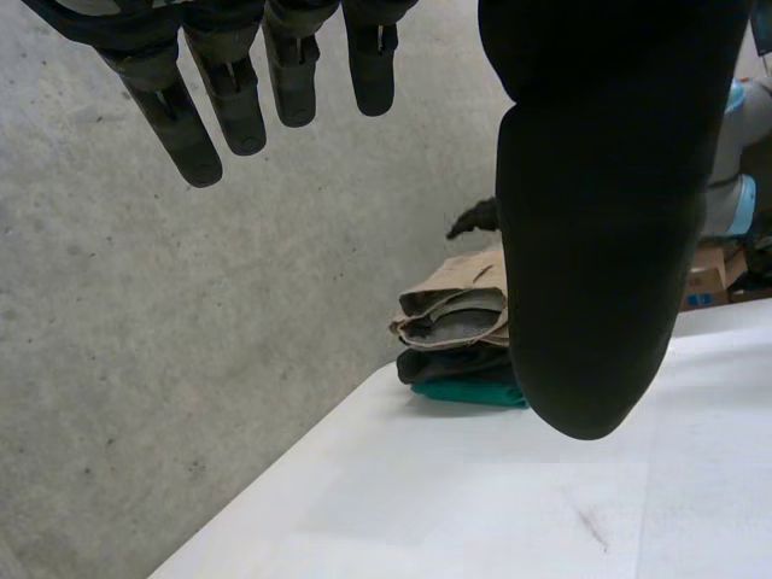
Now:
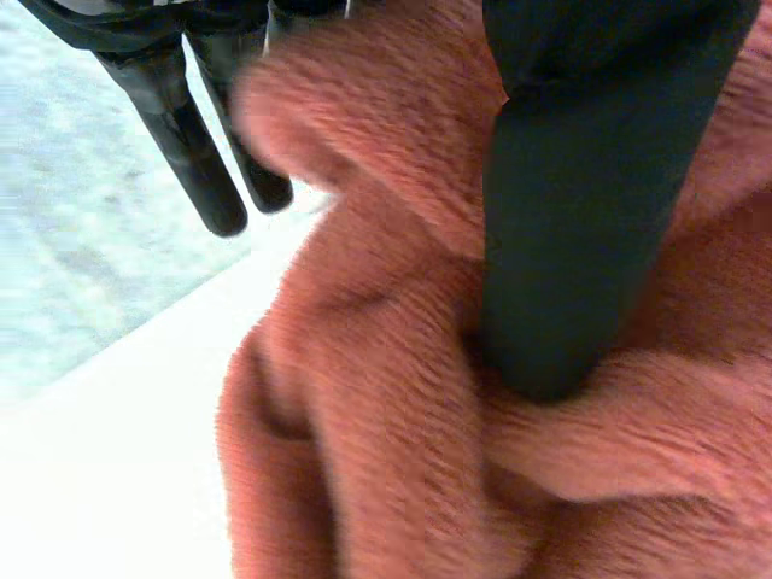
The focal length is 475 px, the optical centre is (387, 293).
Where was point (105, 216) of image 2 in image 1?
[77, 492]
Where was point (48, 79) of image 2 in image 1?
[44, 358]
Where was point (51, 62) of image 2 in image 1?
[49, 341]
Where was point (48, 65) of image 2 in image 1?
[46, 345]
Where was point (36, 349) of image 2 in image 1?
out of view
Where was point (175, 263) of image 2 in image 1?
[145, 532]
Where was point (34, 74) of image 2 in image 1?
[30, 355]
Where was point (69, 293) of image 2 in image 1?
out of view
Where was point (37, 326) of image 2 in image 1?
out of view
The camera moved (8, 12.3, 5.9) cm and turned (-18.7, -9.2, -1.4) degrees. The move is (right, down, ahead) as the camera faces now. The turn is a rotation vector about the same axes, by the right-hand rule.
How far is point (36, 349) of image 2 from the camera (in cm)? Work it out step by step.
Match in image 1: out of view, so can't triangulate
Estimated depth ≈ 53.6 cm
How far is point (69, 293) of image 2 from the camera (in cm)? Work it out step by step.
Match in image 1: out of view, so can't triangulate
Estimated depth ≈ 55.4 cm
